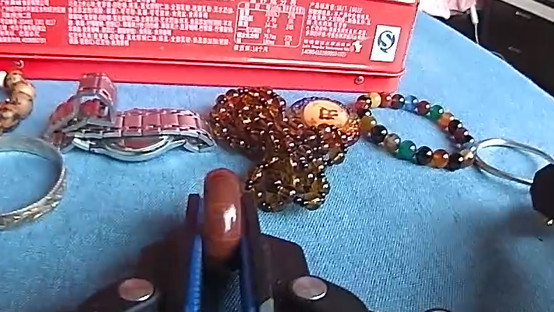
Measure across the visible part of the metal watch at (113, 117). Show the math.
Actual span ~ 6.0 cm
Opposite edges: (55, 109), (208, 131)
Span in pixels = sqrt((208 - 55)**2 + (131 - 109)**2) = 155 px
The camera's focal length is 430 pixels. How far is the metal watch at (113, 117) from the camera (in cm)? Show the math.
Depth = focal length * actual span / span in pixels = 430 * 6.0 / 155 = 16.6 cm
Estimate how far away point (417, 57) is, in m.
0.30
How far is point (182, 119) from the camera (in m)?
0.17
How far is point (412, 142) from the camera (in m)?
0.17
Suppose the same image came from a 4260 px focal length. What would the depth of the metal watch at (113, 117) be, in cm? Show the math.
Depth = focal length * actual span / span in pixels = 4260 * 6.0 / 155 = 164.9 cm
